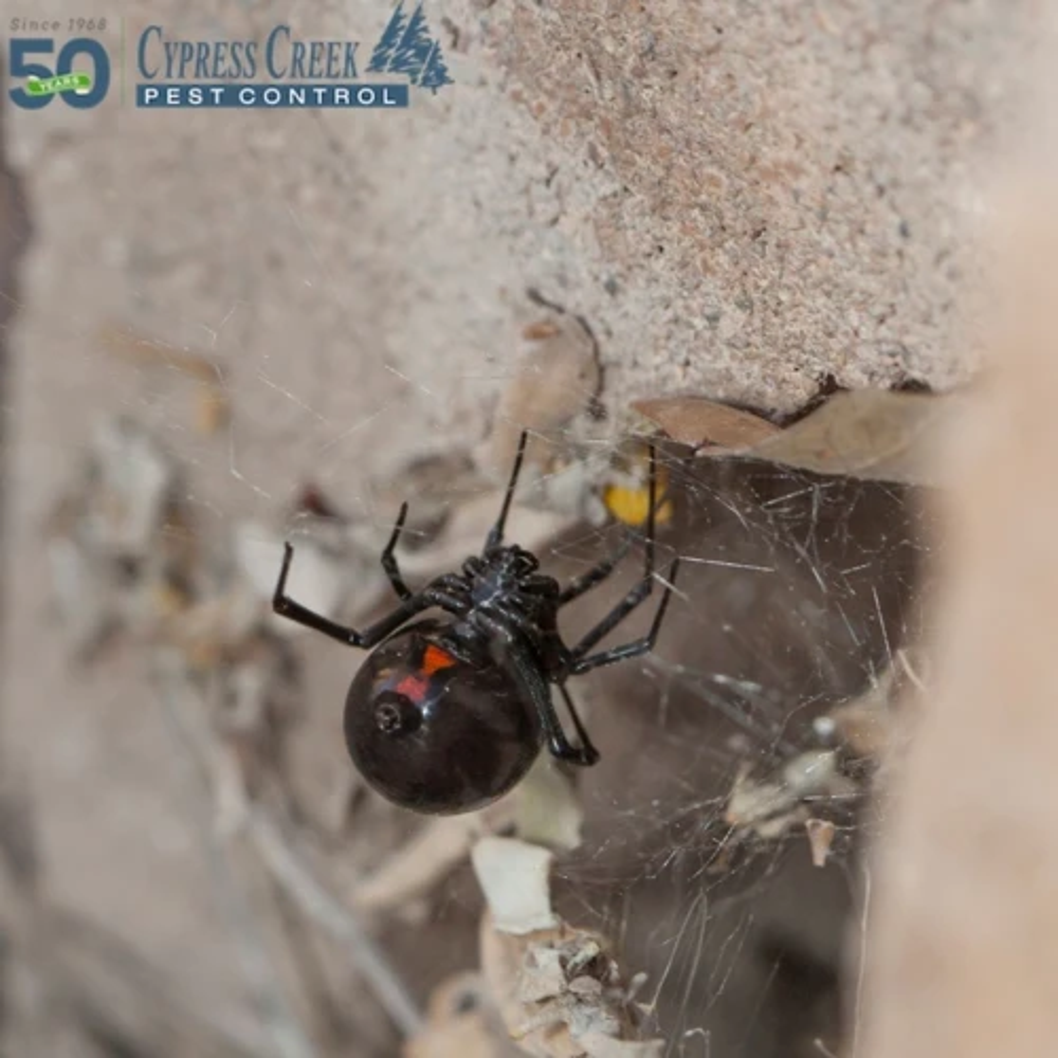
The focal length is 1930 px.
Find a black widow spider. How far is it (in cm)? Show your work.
Position in the image: (472, 669)
Opposite edges: (354, 762), (654, 508)
Size in pixels = sqrt((654 - 354)**2 + (762 - 508)**2) = 393 px
Physical size ~ 2.1 cm
Depth = focal length * physical size / size in pixels = 1930 * 2.1 / 393 = 10.3 cm
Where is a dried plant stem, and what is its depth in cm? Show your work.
Position in the image: (333, 921)
Opposite edges: (250, 811), (420, 1027)
Size in pixels = sqrt((420 - 250)**2 + (1027 - 811)**2) = 275 px
Physical size ~ 2.0 cm
Depth = focal length * physical size / size in pixels = 1930 * 2.0 / 275 = 14.0 cm
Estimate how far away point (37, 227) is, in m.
0.132
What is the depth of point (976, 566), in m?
0.085
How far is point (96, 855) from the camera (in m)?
0.156
